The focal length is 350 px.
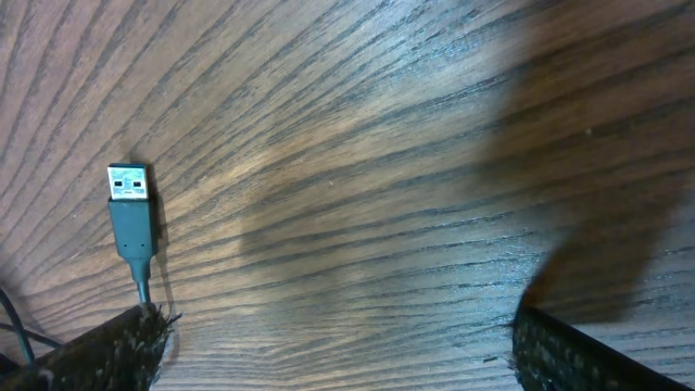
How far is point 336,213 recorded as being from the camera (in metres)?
0.11

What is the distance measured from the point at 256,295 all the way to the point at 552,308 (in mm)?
102

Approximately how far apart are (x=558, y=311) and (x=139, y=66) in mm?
145

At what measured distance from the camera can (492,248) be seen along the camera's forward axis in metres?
0.09

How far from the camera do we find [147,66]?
0.11 metres

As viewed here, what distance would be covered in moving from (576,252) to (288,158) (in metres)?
0.08

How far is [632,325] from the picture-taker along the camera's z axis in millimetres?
88

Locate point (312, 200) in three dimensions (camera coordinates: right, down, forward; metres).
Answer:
(-0.010, 0.002, 0.109)

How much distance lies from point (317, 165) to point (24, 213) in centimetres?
18.1

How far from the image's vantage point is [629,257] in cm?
8.1

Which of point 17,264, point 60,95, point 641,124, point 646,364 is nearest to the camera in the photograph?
point 641,124

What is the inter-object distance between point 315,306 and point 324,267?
1.9 centimetres

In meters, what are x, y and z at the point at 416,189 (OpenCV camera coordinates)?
(0.019, -0.001, 0.094)

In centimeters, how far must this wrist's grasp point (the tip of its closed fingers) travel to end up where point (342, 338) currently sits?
4.0

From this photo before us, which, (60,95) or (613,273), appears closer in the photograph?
(613,273)

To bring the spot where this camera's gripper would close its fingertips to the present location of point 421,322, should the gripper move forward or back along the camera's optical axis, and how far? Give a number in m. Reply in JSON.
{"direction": "forward", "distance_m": 0.018}

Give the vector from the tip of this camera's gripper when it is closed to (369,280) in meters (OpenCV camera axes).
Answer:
(0.008, -0.007, 0.019)

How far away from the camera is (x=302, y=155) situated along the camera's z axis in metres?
0.10

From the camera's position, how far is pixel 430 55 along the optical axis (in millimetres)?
80

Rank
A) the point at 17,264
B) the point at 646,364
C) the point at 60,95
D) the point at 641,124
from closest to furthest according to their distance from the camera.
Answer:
the point at 641,124 < the point at 646,364 < the point at 60,95 < the point at 17,264

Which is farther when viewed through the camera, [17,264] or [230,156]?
[17,264]

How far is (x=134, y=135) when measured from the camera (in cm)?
12.7

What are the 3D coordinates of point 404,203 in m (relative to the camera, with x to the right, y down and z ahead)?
(0.017, 0.003, 0.098)

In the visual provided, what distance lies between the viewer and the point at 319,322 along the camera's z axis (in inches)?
5.18

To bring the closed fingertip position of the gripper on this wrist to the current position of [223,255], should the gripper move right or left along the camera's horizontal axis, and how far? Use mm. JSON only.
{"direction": "left", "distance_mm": 47}

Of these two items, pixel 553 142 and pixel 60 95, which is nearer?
pixel 553 142

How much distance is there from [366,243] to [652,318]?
0.242 ft
